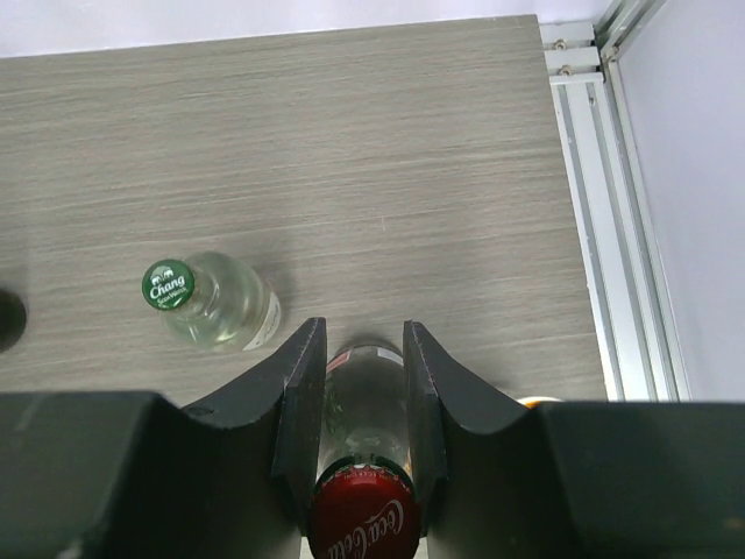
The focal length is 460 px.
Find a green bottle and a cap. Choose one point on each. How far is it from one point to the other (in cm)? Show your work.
Green bottle: pixel (211, 297), depth ≈ 25.5 cm
Cap: pixel (169, 278), depth ≈ 23.2 cm
Gap across the image ≈ 1.7 cm
Depth gap = 25.5 - 23.2 = 2.3 cm
Straight-line distance = sqrt(gap across the image^2 + depth gap^2) = sqrt(1.7^2 + 2.3^2) = 2.9 cm
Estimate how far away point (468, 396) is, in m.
0.08
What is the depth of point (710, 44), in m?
0.36
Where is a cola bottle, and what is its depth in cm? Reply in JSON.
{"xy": [363, 506], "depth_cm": 9.2}
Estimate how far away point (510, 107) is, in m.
0.44
